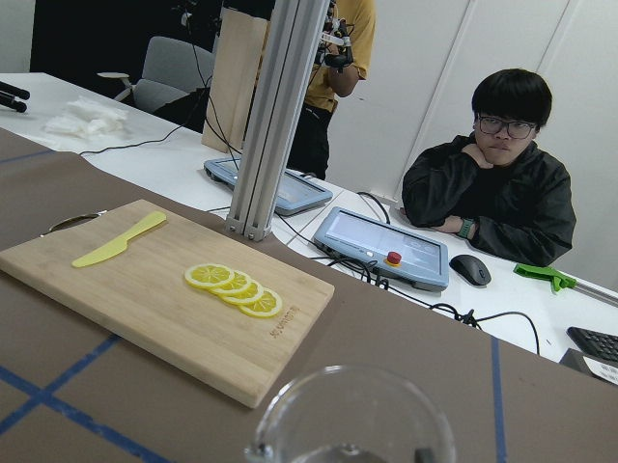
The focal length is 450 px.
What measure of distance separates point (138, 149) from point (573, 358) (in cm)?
109.5

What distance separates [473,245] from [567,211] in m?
0.28

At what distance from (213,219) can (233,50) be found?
2.434 ft

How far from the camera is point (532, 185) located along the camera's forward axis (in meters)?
1.26

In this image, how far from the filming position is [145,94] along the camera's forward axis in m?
2.44

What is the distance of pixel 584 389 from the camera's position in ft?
1.94

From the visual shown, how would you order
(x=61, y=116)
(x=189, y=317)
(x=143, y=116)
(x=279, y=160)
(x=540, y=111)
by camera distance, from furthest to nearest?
1. (x=143, y=116)
2. (x=61, y=116)
3. (x=540, y=111)
4. (x=279, y=160)
5. (x=189, y=317)

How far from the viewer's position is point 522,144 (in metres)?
1.22

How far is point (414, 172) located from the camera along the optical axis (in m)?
1.29

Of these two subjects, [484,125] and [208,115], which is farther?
[208,115]

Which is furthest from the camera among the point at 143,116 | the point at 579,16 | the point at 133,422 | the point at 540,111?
the point at 579,16

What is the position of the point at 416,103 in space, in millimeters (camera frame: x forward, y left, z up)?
(2387, -569, 676)

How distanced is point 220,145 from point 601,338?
109.5 centimetres

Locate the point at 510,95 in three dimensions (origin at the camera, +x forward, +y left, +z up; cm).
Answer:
(114.2, -51.2, 34.6)

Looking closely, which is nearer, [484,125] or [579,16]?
[484,125]

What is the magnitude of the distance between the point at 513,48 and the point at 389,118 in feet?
2.22

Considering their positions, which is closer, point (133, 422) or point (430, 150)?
point (133, 422)

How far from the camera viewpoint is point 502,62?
221.6 cm

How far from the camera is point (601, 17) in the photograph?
80.42 inches

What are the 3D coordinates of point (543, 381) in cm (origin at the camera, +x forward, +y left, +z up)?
(58.2, -30.4, -19.8)

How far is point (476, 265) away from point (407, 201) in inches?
11.32

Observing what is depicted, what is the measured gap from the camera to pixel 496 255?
1204mm

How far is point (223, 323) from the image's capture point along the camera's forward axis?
1.589 ft
